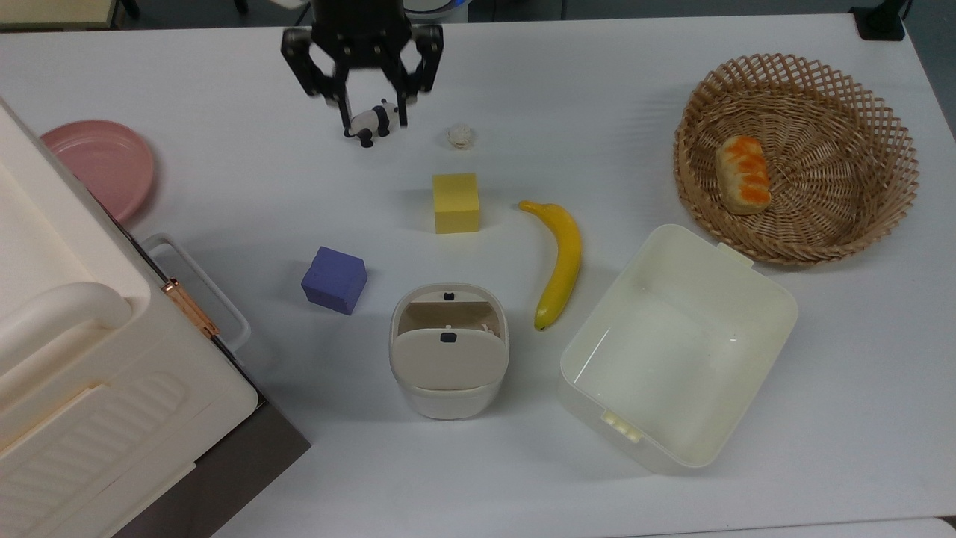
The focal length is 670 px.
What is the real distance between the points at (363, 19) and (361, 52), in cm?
5.8
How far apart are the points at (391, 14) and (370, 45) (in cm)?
4.5
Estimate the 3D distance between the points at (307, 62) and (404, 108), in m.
0.10
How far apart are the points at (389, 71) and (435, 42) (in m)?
0.05
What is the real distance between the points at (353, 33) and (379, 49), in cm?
3.9
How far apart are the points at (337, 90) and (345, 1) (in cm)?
11.4
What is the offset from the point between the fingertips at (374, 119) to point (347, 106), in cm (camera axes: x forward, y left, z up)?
-1.1, 2.4, 1.0
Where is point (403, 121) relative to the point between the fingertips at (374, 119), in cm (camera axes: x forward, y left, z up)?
-1.0, -3.0, -0.4
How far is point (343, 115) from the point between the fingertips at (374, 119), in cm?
3.3
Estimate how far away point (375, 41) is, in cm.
56.4
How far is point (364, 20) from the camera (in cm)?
52.1
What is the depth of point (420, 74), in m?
0.60
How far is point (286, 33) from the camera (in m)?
0.57
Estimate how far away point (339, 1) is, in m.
0.51
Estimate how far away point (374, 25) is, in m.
0.53
